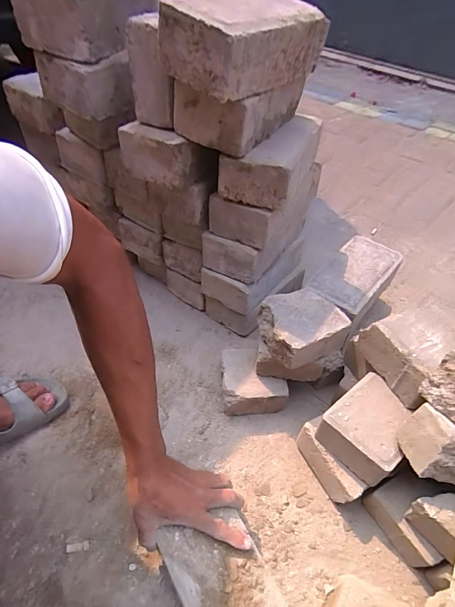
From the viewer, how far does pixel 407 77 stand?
1.855 m

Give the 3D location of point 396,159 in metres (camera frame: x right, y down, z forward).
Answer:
(0.559, -0.434, 1.323)

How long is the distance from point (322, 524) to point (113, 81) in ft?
2.288

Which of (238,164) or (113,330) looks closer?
(113,330)

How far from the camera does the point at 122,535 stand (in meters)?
0.409

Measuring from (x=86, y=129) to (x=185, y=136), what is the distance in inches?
8.61

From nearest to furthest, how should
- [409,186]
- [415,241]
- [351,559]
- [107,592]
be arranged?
[107,592]
[351,559]
[415,241]
[409,186]

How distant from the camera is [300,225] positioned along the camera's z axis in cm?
70.4

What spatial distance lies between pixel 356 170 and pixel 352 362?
2.836 feet

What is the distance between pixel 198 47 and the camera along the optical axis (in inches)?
17.34

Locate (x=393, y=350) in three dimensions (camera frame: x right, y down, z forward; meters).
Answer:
(0.217, 0.072, 0.460)

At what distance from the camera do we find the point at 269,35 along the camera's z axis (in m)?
0.462

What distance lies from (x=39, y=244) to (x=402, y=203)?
3.474 ft

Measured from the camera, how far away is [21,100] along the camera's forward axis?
689mm

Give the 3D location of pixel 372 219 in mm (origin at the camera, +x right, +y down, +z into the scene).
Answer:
(391, -197, 1036)

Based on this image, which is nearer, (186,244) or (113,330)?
(113,330)

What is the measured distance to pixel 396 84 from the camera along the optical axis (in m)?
1.850

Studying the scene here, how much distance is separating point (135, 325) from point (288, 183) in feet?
0.970

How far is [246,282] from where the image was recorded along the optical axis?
0.624 meters

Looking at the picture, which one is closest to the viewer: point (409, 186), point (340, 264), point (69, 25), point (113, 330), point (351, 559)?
point (113, 330)

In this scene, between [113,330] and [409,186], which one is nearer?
[113,330]

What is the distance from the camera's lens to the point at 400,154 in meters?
1.358

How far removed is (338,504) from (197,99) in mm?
575
